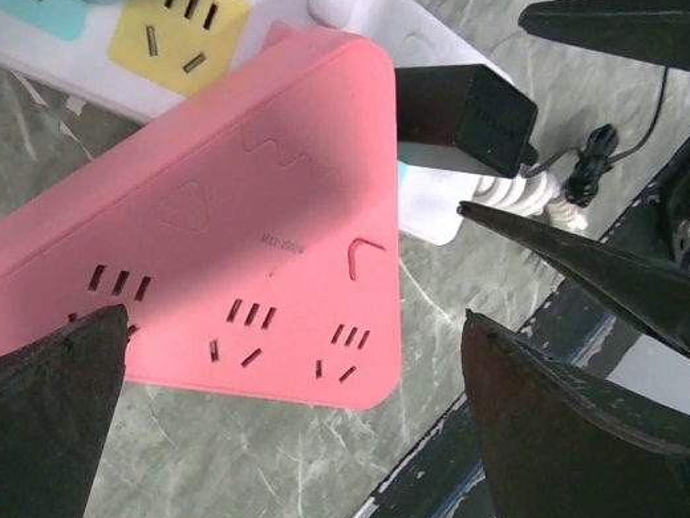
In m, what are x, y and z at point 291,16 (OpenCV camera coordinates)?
(-0.017, -0.077, 0.180)

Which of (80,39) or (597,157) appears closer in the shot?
(80,39)

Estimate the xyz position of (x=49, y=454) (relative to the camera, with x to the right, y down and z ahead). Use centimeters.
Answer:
(-5.5, 3.7, 10.4)

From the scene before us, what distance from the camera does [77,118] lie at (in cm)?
18.0

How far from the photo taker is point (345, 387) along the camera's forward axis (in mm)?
209

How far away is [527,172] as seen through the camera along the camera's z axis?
268mm

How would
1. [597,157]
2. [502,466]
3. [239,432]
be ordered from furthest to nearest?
[597,157], [239,432], [502,466]

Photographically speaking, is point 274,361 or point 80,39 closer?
point 80,39

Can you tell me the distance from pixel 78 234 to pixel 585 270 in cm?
13.4

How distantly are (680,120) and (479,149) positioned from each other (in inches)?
11.60

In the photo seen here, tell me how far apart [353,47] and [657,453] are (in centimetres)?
12.6

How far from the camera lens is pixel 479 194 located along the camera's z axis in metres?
0.270

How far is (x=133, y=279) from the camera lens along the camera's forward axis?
0.148m

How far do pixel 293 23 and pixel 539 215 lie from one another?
20.5cm

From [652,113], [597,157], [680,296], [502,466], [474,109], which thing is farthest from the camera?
[652,113]

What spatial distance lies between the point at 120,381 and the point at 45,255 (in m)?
0.036

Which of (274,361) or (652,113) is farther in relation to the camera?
(652,113)

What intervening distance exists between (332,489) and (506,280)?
15.2 centimetres

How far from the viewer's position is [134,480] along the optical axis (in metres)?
0.233

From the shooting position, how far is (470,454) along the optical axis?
37.0cm

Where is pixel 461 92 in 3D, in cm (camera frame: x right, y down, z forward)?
(3.4, -4.9, 17.0)

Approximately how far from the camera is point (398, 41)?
207mm

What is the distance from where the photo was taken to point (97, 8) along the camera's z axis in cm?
14.7
